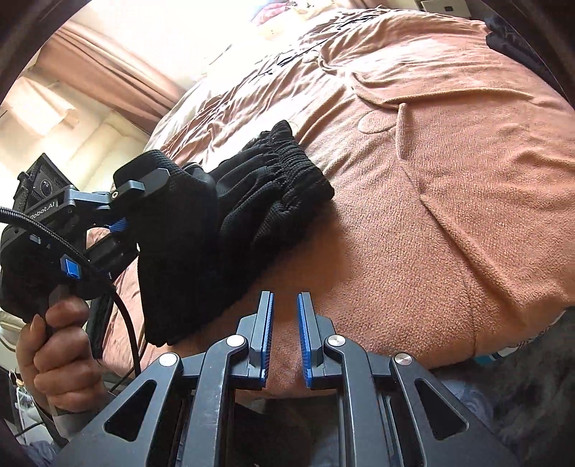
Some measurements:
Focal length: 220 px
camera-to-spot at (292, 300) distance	19.8 centimeters
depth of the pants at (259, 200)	20.2 centimeters
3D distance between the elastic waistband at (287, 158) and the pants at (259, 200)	6.5 centimeters
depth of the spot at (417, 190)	16.3 centimeters
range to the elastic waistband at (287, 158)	23.0 centimeters
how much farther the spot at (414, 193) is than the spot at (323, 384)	10.3 centimeters
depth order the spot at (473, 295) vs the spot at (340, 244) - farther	the spot at (340, 244)
